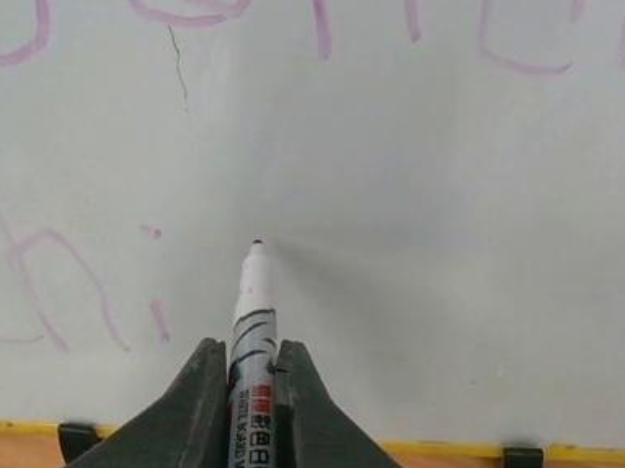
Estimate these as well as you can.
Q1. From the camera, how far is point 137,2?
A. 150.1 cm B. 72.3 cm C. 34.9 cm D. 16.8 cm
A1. D

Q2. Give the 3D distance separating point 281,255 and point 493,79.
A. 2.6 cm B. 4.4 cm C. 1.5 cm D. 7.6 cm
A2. D

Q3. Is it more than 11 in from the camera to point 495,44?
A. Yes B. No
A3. B

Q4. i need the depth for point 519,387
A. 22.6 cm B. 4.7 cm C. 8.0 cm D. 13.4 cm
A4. A

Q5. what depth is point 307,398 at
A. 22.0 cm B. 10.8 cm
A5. B

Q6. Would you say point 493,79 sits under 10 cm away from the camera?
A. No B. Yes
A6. A

